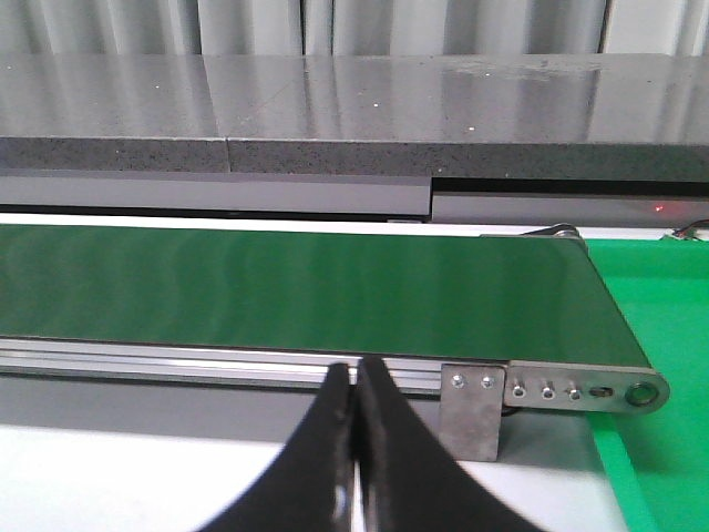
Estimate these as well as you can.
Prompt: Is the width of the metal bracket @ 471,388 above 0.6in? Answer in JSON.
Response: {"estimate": true}

